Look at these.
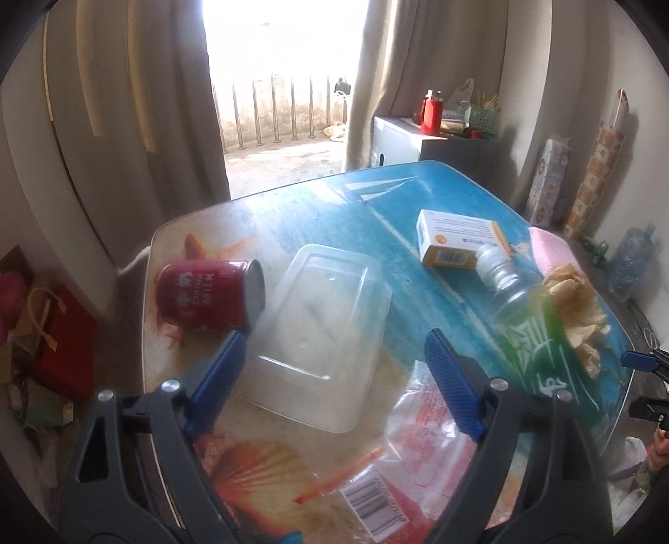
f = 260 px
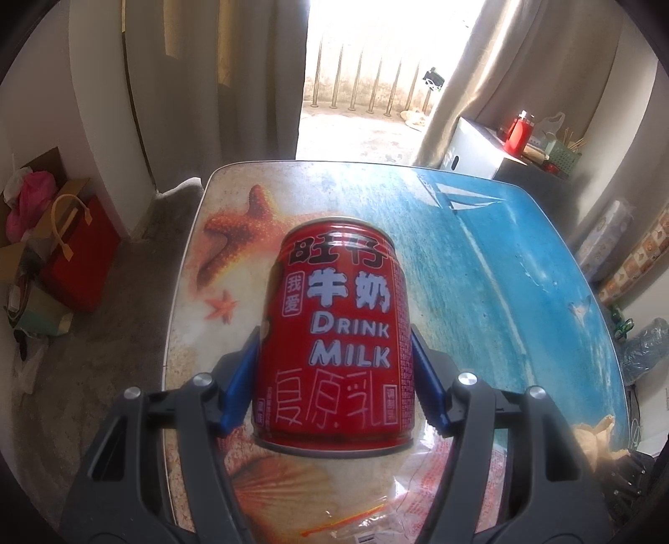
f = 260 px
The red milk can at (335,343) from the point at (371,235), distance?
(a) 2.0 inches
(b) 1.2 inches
(a) 2.0 inches
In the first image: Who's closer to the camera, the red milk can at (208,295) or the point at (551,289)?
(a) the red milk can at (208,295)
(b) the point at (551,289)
(a) the red milk can at (208,295)
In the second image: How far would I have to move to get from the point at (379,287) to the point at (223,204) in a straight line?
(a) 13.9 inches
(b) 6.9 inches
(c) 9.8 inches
(c) 9.8 inches
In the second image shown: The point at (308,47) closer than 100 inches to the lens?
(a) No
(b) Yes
(b) Yes
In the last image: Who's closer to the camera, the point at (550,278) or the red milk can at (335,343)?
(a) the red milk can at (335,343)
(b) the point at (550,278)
(a) the red milk can at (335,343)
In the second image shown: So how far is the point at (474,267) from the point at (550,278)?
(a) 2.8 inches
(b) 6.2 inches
(b) 6.2 inches
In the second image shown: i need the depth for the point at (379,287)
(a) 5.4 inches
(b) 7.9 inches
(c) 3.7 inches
(c) 3.7 inches
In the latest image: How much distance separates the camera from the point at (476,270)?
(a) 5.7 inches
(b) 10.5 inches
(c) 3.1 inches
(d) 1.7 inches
(b) 10.5 inches
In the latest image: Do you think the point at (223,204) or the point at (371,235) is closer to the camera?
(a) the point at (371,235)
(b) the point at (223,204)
(a) the point at (371,235)
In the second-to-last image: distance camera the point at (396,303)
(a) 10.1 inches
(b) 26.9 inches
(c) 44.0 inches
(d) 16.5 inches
(a) 10.1 inches
